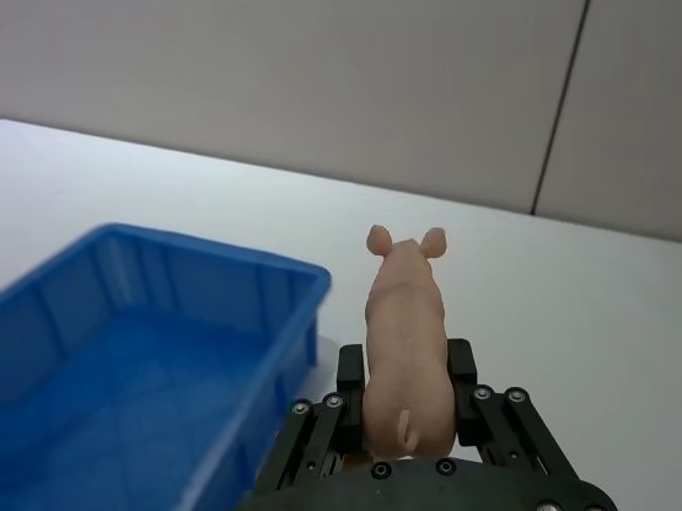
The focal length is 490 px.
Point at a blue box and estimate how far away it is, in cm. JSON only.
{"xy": [160, 350], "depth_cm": 34.5}
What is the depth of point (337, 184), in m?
0.574
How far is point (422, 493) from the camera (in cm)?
10.5
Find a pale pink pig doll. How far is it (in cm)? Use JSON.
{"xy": [408, 397], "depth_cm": 14.6}
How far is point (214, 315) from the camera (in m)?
0.364
